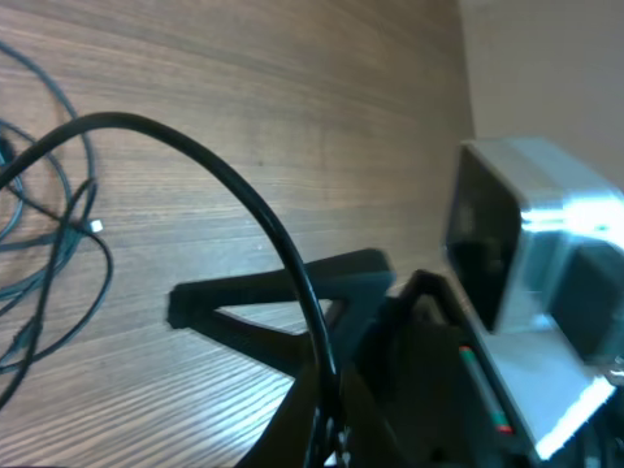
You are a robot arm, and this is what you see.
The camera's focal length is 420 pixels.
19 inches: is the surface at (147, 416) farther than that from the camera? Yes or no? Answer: No
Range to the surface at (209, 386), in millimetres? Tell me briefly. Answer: The distance between the lens and the surface at (209, 386) is 379 millimetres.
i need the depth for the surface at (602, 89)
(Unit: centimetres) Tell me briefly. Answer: The range from the camera to the surface at (602, 89) is 68 centimetres.
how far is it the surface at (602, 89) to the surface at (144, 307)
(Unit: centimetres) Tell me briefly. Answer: Going straight from the surface at (602, 89) to the surface at (144, 307) covers 77 centimetres.
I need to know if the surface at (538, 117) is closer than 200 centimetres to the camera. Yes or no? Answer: Yes
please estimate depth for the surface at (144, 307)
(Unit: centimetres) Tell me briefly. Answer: The range from the camera to the surface at (144, 307) is 34 centimetres.
